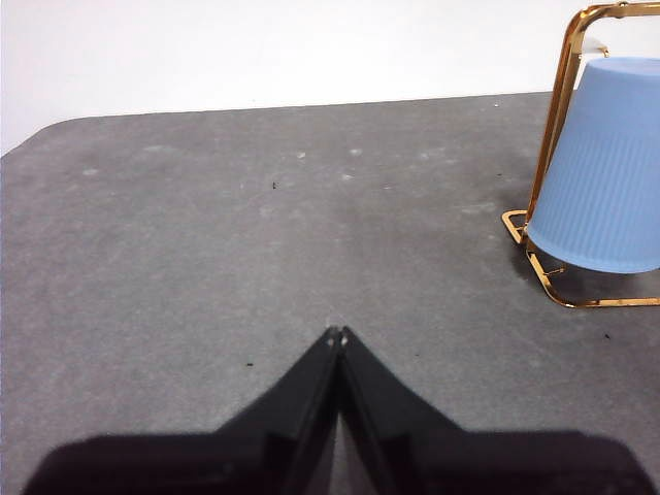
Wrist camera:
Tell me how far into the scene the rack seen at (565,72) sits, measured from the camera. [millimetres] Tell me briefly.
Answer: The distance between the lens and the rack seen at (565,72) is 295 mm.
Tell me how far into the scene point (492,418) sits, measured from the camera. [millimetres] Tell me briefly.
Answer: The distance between the lens and point (492,418) is 244 mm.
Tell me how far into the scene point (594,351) sits, measured from the camera. [millimetres] Tell me briefly.
Answer: The distance between the lens and point (594,351) is 280 mm.
Tell me how far into the scene point (114,42) sits, measured from the camera. [millimetres] Tell me briefly.
Answer: The distance between the lens and point (114,42) is 655 mm.
Tell me how far into the scene point (252,231) sits, measured from the camera. [millimetres] Tell me briefly.
Answer: The distance between the lens and point (252,231) is 408 mm.
Tell me how far into the scene point (522,108) sits, measured from the camera. [millimetres] Tell me briefly.
Answer: The distance between the lens and point (522,108) is 660 mm.
